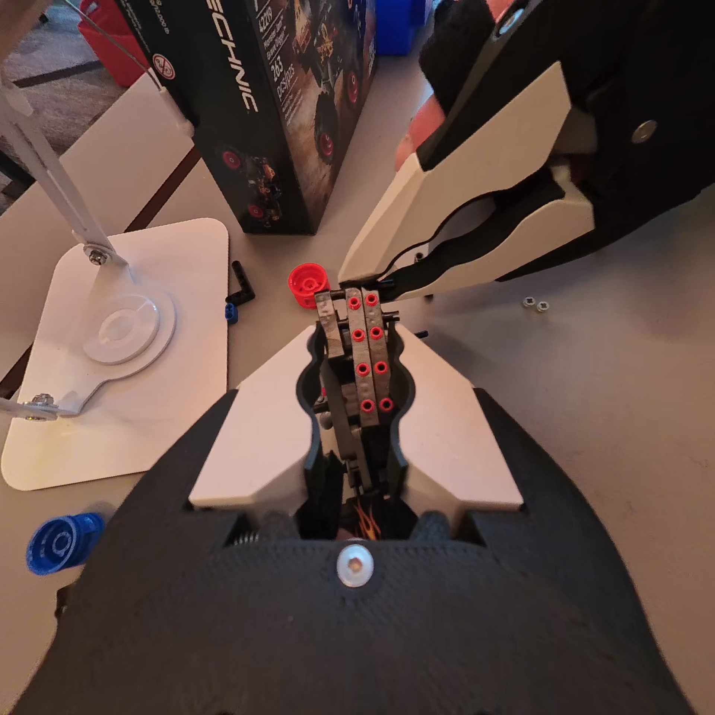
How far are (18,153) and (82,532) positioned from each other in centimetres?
23.4

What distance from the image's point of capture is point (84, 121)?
5.517ft

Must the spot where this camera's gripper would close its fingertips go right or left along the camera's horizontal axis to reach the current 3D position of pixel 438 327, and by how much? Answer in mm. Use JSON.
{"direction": "right", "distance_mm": 61}

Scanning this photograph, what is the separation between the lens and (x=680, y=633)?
15.3 centimetres

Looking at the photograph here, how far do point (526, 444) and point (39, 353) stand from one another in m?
0.353

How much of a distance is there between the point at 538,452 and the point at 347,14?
13.70 inches

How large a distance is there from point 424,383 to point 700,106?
0.109 meters

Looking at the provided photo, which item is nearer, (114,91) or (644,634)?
(644,634)

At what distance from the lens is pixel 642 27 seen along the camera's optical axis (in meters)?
0.071

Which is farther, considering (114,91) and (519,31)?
(114,91)

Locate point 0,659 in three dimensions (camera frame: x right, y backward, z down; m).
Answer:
(-0.211, -0.177, 0.178)

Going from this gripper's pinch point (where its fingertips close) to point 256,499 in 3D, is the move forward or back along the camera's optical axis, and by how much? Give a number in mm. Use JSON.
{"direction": "back", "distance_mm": 89}

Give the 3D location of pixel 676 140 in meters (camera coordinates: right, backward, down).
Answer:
(0.096, -0.090, -0.065)

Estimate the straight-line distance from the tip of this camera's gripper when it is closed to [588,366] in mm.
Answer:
170

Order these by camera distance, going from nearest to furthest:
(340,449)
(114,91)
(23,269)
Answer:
(340,449)
(23,269)
(114,91)

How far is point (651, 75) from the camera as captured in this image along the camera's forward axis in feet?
0.255

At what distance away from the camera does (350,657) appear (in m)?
0.040

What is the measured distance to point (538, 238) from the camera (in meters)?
0.120

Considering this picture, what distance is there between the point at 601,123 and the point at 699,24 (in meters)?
0.024

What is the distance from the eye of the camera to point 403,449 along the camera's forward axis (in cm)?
7.4

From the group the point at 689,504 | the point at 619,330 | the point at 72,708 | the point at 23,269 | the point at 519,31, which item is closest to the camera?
the point at 72,708

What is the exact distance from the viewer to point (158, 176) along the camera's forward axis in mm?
325

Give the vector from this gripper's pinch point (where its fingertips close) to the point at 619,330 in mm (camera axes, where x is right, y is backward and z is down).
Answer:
(186, -62, -3)

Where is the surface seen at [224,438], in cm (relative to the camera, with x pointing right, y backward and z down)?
(-3.4, -7.6, 2.1)

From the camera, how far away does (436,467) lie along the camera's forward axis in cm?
6.9

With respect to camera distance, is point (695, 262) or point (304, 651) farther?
point (695, 262)

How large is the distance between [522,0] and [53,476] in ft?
1.106
